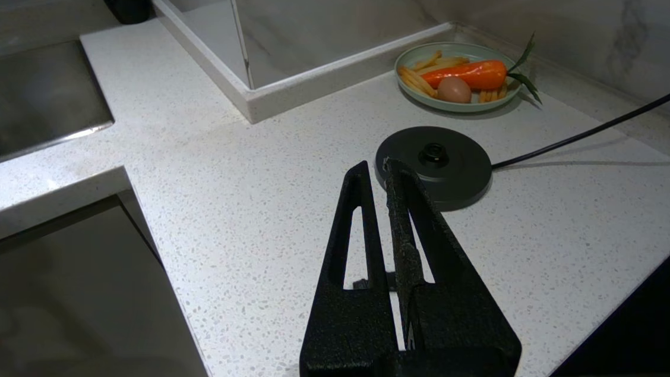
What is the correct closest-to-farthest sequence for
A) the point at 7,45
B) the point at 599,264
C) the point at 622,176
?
1. the point at 599,264
2. the point at 622,176
3. the point at 7,45

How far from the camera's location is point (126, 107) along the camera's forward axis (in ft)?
1.974

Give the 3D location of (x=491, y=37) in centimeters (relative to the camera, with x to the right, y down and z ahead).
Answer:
(26.9, -25.9, 64.1)

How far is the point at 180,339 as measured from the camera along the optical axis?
82.5 centimetres

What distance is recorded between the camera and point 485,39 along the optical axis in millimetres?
646

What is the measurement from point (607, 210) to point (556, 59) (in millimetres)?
270

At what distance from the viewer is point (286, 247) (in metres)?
0.404

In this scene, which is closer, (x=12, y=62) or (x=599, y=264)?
(x=599, y=264)

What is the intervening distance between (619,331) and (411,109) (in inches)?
14.61

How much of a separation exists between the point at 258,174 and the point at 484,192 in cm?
27.5

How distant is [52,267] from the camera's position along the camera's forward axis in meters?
0.557

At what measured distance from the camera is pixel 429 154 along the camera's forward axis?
1.484 feet

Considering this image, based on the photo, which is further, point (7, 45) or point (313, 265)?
point (7, 45)

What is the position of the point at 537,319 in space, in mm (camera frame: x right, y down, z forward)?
(183, 118, 336)

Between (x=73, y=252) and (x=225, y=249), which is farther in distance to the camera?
(x=73, y=252)

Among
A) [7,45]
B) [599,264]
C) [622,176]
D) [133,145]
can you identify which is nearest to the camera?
[599,264]

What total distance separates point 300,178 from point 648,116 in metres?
0.468

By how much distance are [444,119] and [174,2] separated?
54.2 centimetres

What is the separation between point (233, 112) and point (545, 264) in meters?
0.460

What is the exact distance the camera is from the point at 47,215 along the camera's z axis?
1.621 ft

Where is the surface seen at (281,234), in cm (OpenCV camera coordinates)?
(-5.7, 5.0, 41.5)

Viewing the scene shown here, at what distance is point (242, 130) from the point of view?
548mm

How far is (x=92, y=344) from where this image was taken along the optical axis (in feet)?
2.267
